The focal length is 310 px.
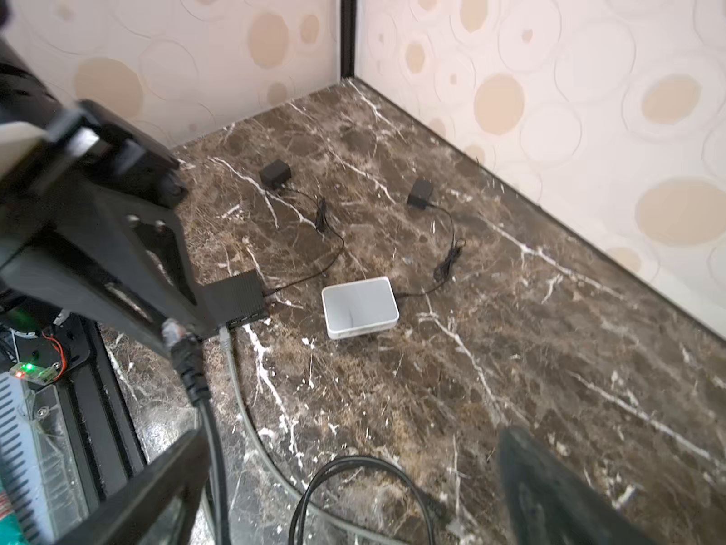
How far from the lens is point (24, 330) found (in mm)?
379

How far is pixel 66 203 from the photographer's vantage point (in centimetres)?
12.8

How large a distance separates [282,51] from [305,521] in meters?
0.847

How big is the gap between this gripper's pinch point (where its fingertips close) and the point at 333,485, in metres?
0.306

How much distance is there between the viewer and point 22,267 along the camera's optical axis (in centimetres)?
12.9

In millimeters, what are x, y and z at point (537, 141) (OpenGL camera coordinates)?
(325, 230, -579)

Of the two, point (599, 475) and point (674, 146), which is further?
point (674, 146)

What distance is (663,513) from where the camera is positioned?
0.354 m

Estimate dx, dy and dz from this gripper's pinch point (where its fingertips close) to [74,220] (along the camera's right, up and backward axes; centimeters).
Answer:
(-12.3, 7.1, -3.5)

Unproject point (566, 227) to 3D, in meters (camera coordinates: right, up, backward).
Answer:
(0.390, 0.081, -0.595)

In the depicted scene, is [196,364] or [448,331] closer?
[196,364]

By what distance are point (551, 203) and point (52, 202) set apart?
2.320 ft

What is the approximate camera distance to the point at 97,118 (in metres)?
0.130

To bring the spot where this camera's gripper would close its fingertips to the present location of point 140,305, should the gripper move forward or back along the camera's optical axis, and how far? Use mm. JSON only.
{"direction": "forward", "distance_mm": 76}

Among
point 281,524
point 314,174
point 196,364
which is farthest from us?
point 314,174

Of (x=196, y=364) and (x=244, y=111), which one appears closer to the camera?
(x=196, y=364)

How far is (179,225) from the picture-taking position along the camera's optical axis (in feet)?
0.609

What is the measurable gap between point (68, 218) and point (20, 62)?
0.108 metres

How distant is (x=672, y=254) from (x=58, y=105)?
74.8 centimetres

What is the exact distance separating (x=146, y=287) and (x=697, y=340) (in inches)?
27.35

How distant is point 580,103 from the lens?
0.501m

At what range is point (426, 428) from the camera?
382 mm

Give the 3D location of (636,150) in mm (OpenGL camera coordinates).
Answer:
(418, 175, -476)

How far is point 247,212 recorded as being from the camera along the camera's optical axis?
0.543 m

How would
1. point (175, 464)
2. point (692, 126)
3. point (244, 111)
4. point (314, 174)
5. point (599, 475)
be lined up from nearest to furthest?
1. point (175, 464)
2. point (599, 475)
3. point (692, 126)
4. point (314, 174)
5. point (244, 111)

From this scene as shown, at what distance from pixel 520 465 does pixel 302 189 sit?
561mm

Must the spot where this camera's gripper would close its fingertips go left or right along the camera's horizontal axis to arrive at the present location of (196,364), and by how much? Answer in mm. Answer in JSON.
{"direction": "left", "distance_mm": 75}
